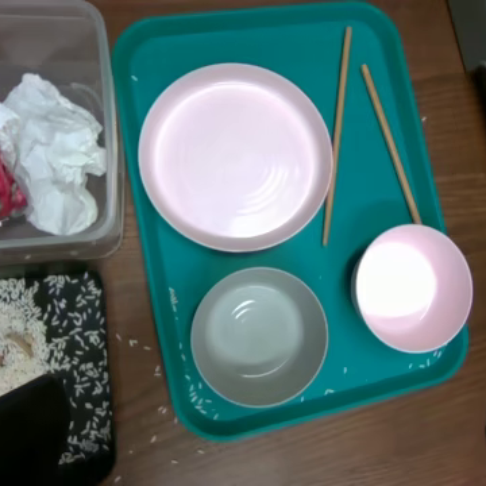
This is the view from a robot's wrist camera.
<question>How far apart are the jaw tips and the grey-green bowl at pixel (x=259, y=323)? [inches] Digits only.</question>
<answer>13.0</answer>
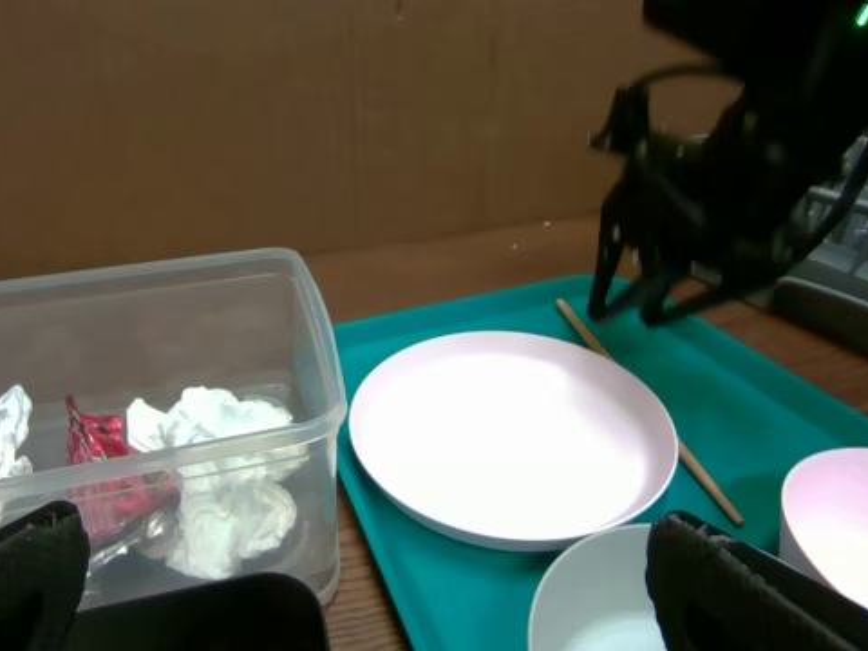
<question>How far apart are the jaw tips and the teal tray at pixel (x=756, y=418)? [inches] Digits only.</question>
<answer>14.4</answer>
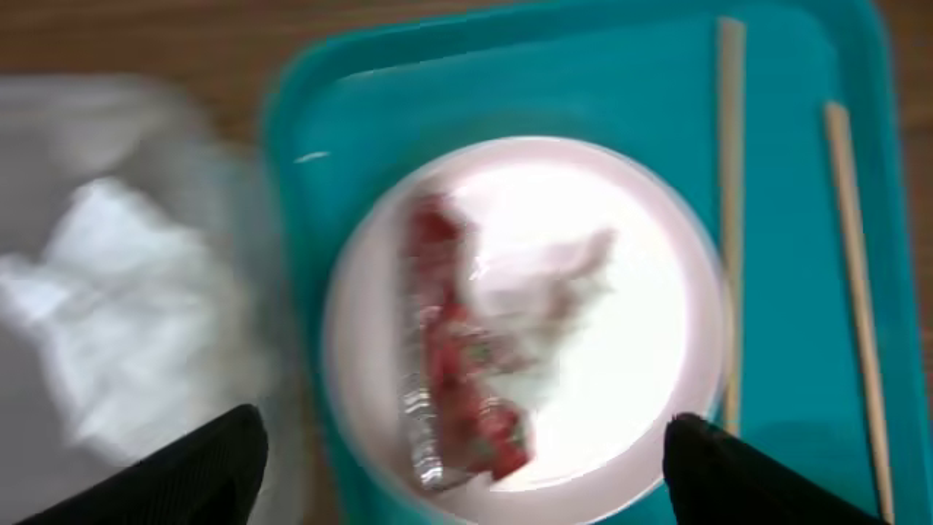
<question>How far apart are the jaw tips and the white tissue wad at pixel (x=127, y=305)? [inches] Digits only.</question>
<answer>6.8</answer>
